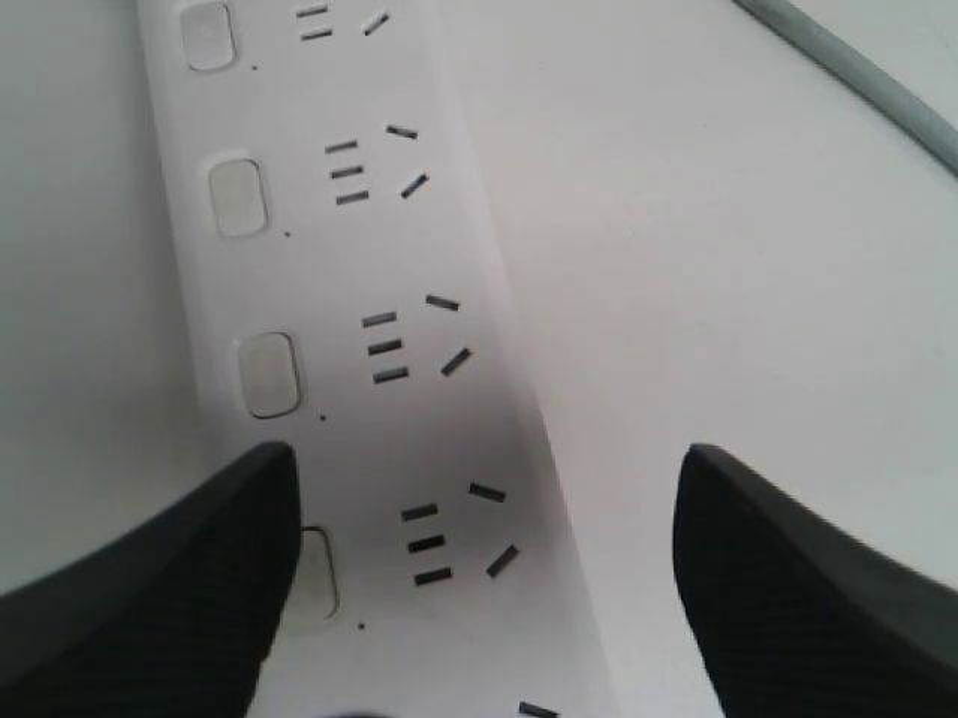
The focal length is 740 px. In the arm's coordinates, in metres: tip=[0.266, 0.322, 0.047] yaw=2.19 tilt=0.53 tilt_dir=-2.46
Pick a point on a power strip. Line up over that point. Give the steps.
Power strip: pixel (345, 277)
Where the gripper would land: (487, 521)
Error right in the image ≈ -0.032 m
Error up in the image ≈ 0.053 m
Image right, in the arm's axes = (cos(yaw), sin(yaw)) = (cos(2.19), sin(2.19)) = (-0.580, 0.814)
Image up, in the arm's axes = (-sin(yaw), cos(yaw)) = (-0.814, -0.580)
Move = error right × image right + error up × image up = -0.032 × (-0.580, 0.814) + 0.053 × (-0.814, -0.580) = (-0.025, -0.057) m
Target = tip + move = (0.266, 0.322) + (-0.025, -0.057) = (0.241, 0.265) m
Length of the move = √((-0.025)² + (-0.057)²) = 0.062 m
Already lined up (within 0.02 m)? 0.062 ≥ 0.02, so no
